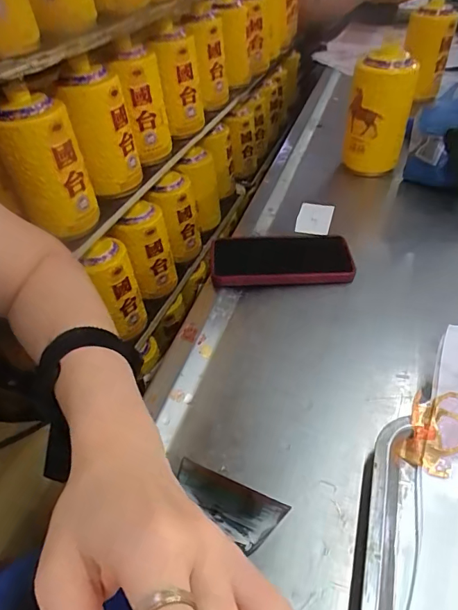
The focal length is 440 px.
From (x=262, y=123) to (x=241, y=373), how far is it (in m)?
0.885

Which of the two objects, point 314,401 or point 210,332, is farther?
point 210,332

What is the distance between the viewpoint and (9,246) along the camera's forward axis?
328 millimetres

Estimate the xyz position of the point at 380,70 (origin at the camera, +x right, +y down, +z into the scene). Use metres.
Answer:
(0.206, -0.318, 0.597)

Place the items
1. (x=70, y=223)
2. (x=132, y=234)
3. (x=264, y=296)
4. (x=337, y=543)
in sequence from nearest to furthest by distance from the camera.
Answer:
(x=337, y=543) < (x=264, y=296) < (x=70, y=223) < (x=132, y=234)

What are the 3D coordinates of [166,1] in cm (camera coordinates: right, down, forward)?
(-9.5, -45.9, 66.7)

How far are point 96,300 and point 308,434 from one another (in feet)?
0.673

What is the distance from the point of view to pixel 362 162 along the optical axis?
678mm

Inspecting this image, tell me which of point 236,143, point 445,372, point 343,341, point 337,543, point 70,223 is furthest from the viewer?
point 236,143

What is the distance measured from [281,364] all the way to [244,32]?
808mm

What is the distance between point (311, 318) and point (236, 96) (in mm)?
627

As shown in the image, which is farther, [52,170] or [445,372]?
[52,170]

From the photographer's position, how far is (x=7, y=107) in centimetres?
48.6

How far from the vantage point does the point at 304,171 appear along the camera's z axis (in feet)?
2.716

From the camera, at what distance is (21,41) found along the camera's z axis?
17.69 inches

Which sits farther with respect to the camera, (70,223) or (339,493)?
(70,223)

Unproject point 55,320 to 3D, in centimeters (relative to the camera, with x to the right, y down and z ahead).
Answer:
(-13.2, 1.2, 33.5)

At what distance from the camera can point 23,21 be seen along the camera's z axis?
0.458 meters

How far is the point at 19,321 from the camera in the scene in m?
0.334

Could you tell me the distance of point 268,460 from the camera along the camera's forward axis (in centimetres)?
35.3

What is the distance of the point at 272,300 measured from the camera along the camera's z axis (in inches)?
18.79

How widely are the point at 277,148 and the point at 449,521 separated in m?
1.112

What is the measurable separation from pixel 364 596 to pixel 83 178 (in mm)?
509
